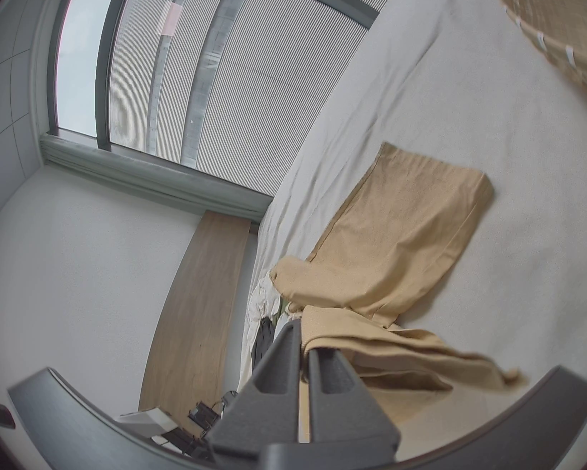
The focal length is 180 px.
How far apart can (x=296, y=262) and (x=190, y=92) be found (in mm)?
1269

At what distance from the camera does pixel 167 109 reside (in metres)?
0.96

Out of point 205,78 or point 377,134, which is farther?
point 205,78

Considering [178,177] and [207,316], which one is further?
[178,177]

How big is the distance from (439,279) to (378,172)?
0.737 ft

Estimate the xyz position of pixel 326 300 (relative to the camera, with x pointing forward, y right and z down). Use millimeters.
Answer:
(271, 50, 100)

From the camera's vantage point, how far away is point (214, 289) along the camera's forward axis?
1065 mm

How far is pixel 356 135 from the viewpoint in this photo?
1.382 feet

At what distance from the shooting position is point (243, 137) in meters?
1.13

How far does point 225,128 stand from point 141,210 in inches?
36.37

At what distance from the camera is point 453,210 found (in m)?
0.15

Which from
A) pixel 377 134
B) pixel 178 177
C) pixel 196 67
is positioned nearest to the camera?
pixel 377 134

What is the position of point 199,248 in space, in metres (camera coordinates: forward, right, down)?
(1.205, -0.653, 0.097)

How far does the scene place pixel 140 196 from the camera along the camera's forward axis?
1260mm

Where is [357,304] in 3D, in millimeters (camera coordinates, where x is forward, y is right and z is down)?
(236, 86, 95)

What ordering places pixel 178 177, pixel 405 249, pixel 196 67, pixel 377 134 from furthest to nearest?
pixel 178 177, pixel 196 67, pixel 377 134, pixel 405 249

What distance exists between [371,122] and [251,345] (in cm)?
79.8

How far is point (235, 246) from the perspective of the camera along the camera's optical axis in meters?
1.31

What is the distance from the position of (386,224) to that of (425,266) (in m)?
0.10

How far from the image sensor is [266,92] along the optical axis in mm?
925

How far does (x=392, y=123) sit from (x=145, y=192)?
167.7 cm

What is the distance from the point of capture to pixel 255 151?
3.933 feet

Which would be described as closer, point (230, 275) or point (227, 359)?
point (227, 359)
